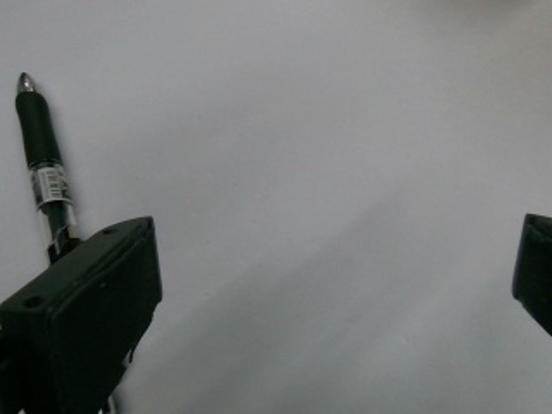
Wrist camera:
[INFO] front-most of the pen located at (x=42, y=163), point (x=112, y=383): point (x=112, y=383)
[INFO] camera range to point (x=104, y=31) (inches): 7.8
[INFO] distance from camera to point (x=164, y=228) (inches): 5.9
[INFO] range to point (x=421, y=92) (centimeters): 17.9
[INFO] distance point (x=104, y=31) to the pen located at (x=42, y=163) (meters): 0.088
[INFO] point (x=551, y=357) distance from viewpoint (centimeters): 12.6
